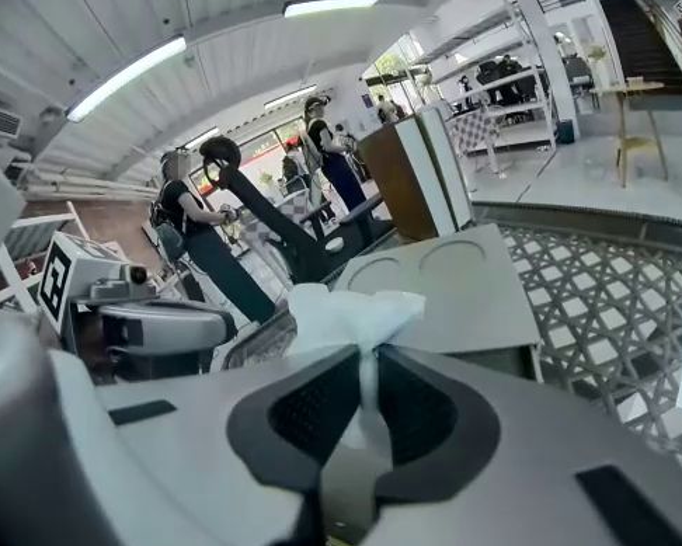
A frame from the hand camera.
Estimate the distance that separates the spot at (x=498, y=305) and the spot at (x=406, y=162). (in inches) Number only.
9.1
Estimate the distance that separates the spot at (x=219, y=94) and the spot at (x=491, y=256). (in inches) Number only.
172.9
Estimate the distance that separates the spot at (x=399, y=361) and the spot at (x=260, y=239). (in inches) Number only.
64.3
Please determine whether the spot at (x=399, y=361) is closer to the camera than the spot at (x=341, y=59). (yes/no)
yes
